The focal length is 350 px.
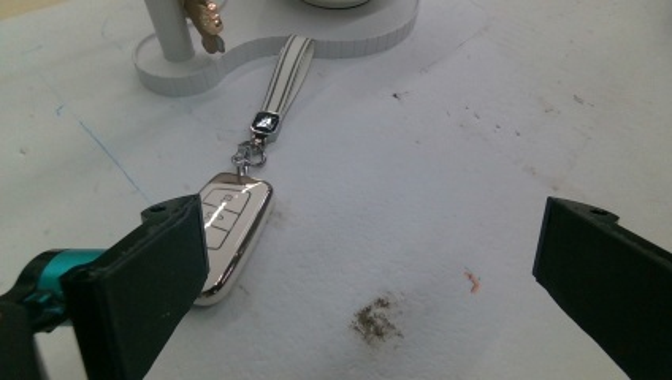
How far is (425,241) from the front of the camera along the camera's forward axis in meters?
0.19

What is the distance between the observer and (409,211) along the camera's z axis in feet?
0.65

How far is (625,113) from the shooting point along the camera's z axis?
263 millimetres

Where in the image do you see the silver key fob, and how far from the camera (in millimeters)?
(230, 230), 163 millimeters

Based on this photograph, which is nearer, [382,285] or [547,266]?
[547,266]

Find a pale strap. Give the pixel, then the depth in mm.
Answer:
(287,75), 228 mm

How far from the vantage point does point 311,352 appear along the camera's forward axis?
0.503ft

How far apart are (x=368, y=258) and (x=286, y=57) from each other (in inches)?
5.72

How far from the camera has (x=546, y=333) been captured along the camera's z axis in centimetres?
16.7

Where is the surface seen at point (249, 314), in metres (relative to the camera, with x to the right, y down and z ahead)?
(-0.040, 0.058, 0.159)

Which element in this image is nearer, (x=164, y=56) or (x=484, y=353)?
(x=484, y=353)

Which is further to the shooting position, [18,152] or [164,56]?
[164,56]

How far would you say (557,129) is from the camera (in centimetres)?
24.7

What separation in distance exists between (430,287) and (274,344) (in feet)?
0.26

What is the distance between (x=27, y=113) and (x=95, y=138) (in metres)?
0.05

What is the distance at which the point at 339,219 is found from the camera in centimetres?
19.0

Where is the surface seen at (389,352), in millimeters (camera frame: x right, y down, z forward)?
(24, 74, 156)

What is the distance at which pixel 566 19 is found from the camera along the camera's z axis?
1.097ft

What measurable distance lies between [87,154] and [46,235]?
5.2 cm
